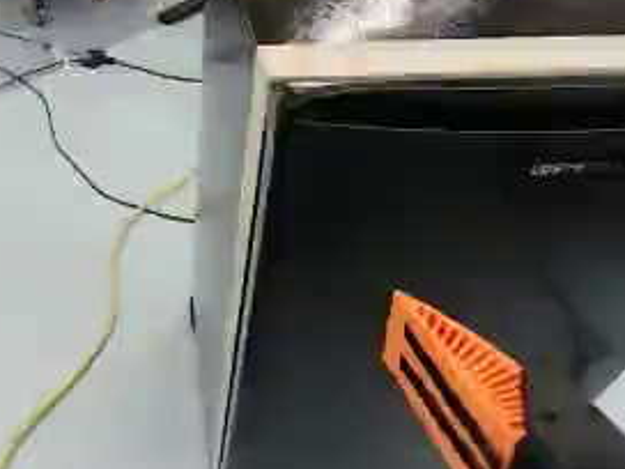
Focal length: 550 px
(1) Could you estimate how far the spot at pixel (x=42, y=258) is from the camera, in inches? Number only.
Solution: 47.3
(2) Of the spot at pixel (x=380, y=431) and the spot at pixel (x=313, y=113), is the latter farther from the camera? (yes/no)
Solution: no
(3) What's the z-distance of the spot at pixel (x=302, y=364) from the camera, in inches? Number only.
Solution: 24.2
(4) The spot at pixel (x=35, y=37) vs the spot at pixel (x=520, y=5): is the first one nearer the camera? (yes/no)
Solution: no
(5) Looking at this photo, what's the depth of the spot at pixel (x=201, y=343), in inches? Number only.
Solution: 41.6
